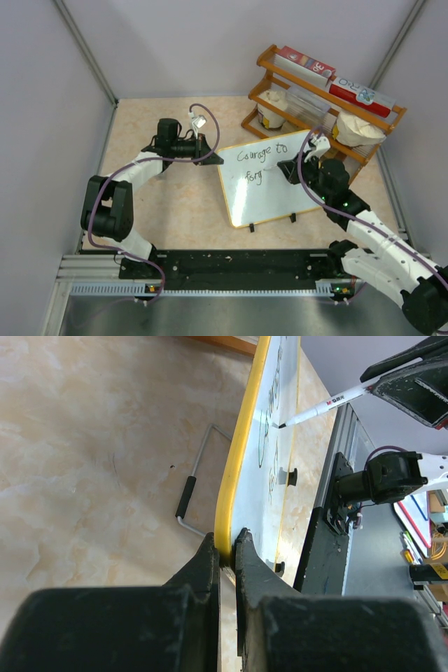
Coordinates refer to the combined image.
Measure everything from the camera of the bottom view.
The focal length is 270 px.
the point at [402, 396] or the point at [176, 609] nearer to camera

point at [176, 609]

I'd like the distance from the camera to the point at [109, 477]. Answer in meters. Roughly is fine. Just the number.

0.25

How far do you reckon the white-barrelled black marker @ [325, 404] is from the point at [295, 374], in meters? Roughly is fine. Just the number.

0.09

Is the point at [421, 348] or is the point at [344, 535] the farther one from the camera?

point at [344, 535]

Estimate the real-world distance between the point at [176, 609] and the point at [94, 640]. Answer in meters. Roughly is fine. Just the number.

0.01

